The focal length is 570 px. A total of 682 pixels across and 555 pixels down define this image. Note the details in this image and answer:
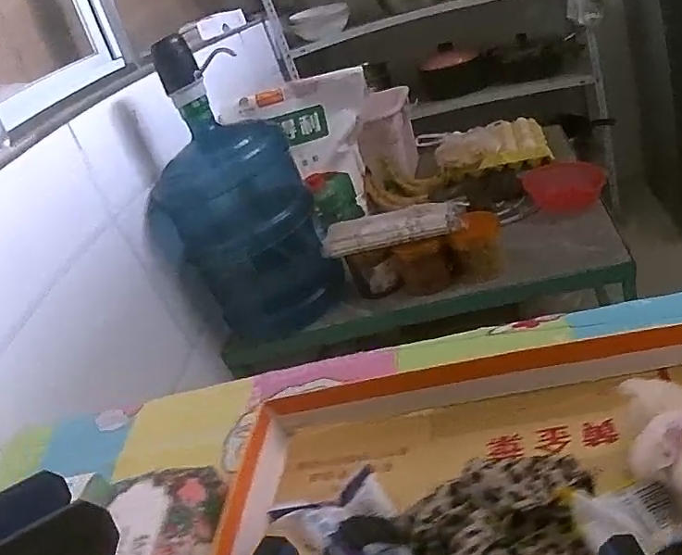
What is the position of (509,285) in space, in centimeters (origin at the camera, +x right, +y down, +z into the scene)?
(29.1, 1.1, 96.0)

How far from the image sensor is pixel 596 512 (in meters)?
0.202

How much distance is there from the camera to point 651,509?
197mm

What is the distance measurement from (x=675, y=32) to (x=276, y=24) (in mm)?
1265

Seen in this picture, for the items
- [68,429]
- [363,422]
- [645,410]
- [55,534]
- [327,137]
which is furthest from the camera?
[327,137]

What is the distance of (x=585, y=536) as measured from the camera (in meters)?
0.207

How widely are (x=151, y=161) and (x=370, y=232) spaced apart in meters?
0.456

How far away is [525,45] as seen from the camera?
1.819 metres

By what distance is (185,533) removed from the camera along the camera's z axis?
281 millimetres

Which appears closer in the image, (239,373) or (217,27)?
(239,373)

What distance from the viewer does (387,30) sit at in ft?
6.552

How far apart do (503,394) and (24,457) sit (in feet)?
1.682

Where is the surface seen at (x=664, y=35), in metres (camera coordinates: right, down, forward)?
(0.928, -0.801, 1.435)

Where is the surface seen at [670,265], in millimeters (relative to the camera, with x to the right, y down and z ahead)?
(1075, -78, 1660)

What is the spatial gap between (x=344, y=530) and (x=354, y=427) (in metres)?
0.123

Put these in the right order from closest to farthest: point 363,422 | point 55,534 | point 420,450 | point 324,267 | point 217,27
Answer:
point 55,534, point 420,450, point 363,422, point 324,267, point 217,27

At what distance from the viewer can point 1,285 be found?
2.177ft

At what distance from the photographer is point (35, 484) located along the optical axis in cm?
18.0

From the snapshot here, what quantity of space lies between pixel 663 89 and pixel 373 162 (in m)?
1.012

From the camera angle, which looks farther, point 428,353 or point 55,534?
point 428,353

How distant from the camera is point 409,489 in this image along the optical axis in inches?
12.04

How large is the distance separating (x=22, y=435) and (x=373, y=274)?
0.675 m

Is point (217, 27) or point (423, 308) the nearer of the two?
point (423, 308)
